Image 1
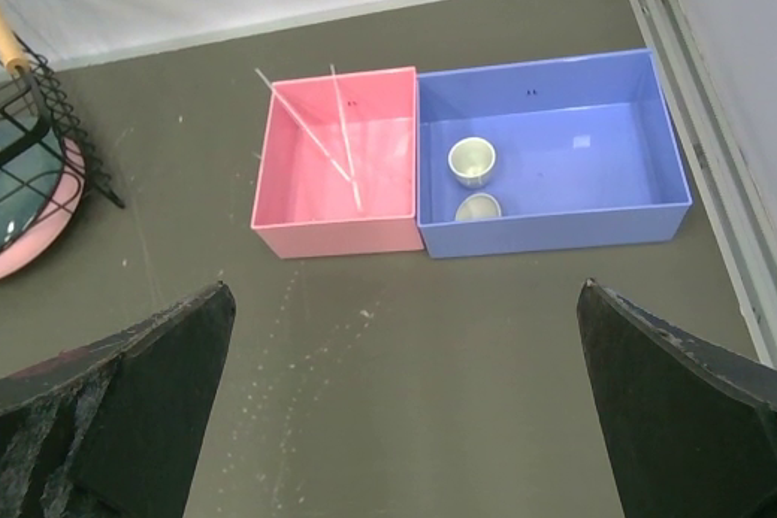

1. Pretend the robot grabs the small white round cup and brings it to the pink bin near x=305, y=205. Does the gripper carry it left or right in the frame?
left
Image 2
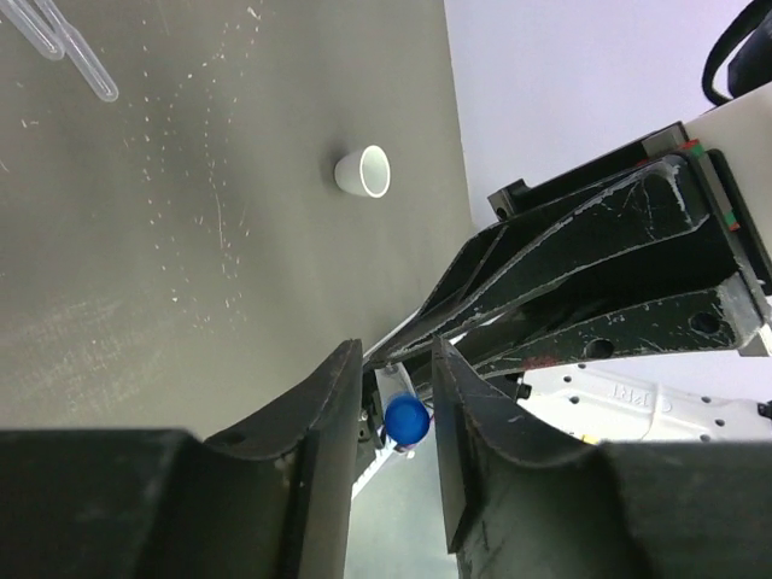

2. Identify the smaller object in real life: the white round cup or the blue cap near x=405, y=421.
the blue cap
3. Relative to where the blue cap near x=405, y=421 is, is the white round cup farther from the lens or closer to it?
farther
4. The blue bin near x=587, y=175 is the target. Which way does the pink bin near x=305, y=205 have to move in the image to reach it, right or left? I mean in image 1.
right
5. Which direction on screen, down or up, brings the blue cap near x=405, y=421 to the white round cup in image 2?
up
